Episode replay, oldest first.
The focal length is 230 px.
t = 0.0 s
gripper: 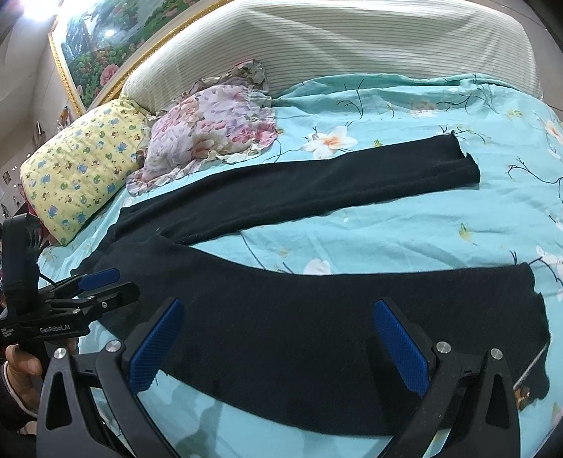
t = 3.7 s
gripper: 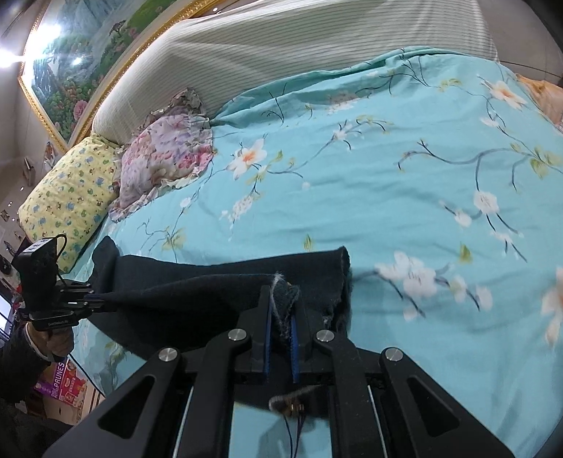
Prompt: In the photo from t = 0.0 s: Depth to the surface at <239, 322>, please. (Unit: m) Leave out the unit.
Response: 0.176

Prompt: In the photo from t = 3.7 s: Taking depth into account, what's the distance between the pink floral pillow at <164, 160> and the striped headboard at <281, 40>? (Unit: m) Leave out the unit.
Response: 0.435

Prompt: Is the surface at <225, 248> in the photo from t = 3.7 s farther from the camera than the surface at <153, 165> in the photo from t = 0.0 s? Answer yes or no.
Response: no

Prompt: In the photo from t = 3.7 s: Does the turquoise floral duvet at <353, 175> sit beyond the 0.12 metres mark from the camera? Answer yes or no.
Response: yes

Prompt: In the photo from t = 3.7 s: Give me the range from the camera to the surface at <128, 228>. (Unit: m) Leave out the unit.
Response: 0.535

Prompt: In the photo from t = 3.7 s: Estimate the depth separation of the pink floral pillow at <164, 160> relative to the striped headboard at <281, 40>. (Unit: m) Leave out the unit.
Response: 0.127

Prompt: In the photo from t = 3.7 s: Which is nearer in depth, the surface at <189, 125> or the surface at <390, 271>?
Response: surface at <390, 271>

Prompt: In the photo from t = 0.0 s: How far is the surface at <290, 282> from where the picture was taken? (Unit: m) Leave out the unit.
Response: 0.188

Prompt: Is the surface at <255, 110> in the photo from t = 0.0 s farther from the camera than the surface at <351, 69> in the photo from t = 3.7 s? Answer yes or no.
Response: yes

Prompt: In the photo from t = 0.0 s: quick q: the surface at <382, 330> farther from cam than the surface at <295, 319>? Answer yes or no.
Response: no

